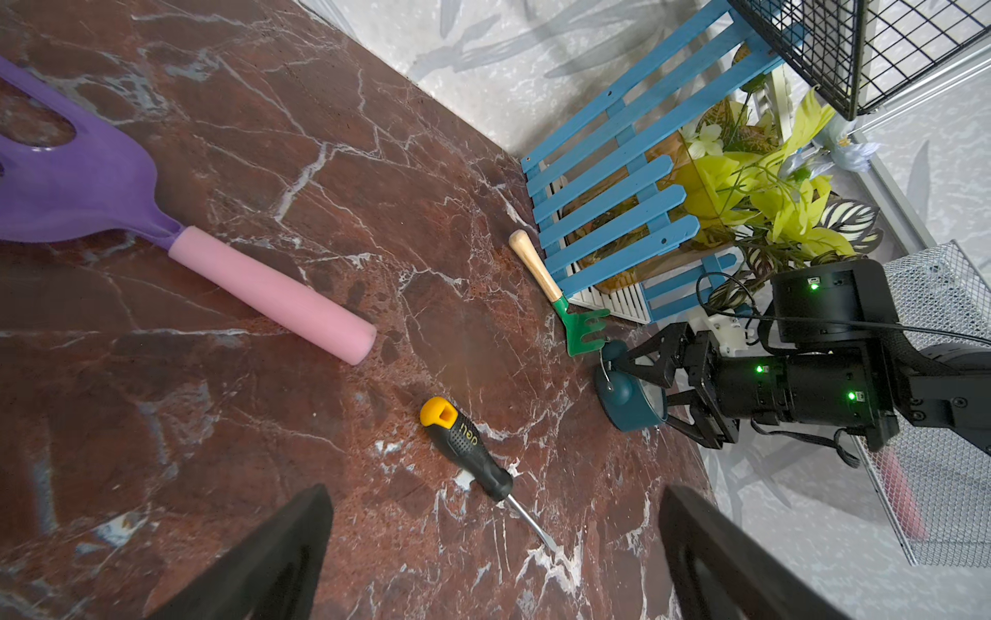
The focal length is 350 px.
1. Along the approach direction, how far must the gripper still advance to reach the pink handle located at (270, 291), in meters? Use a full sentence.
Along where the gripper points, the separation between its tips and the pink handle located at (270, 291) is 0.101 meters.
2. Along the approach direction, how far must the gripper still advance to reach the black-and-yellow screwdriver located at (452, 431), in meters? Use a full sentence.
Along where the gripper points, the separation between its tips and the black-and-yellow screwdriver located at (452, 431) is 0.105 meters.
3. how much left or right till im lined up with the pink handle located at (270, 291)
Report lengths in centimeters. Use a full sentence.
Measured sideways from the fingers, the position of the pink handle located at (270, 291) is 11.5 centimeters to the left.
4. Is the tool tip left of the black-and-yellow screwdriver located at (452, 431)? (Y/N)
N.
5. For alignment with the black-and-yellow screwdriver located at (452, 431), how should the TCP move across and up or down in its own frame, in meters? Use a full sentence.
In gripper coordinates, pointing the fingers straight at the black-and-yellow screwdriver located at (452, 431) calls for a shift of 0.027 meters to the left and 0.080 meters down.
